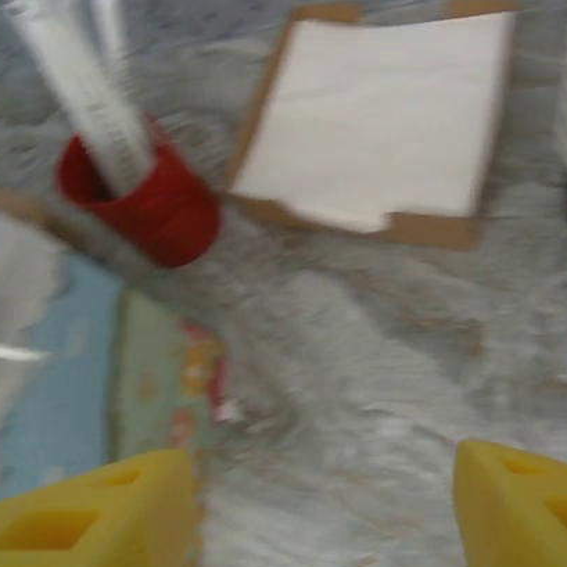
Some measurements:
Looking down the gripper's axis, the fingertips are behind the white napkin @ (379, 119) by 15.6 inches.
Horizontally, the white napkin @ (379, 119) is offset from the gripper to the right.
